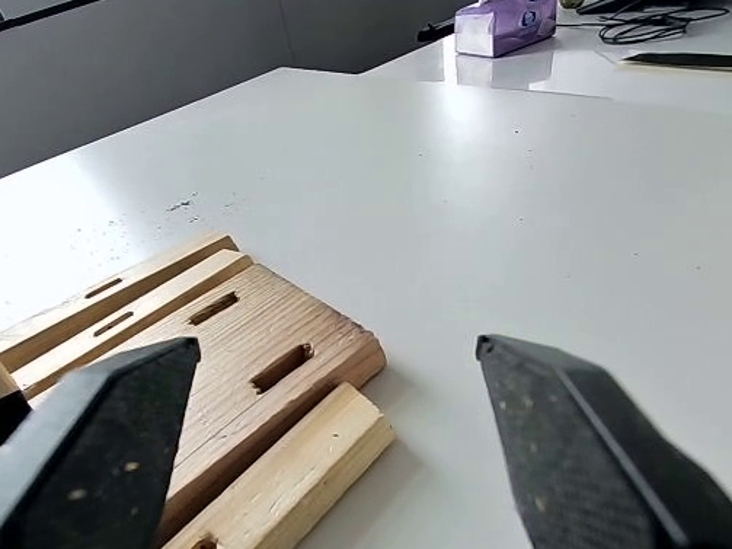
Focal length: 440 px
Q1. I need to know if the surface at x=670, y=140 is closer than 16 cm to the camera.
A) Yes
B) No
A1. B

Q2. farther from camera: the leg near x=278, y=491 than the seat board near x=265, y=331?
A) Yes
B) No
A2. B

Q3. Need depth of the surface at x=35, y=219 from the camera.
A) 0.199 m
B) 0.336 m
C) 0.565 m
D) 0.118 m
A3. C

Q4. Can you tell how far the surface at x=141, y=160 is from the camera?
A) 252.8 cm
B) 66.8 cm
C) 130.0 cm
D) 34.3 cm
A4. B

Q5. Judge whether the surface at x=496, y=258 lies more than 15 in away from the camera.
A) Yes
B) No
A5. B

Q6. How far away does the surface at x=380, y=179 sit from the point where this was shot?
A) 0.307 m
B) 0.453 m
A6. B

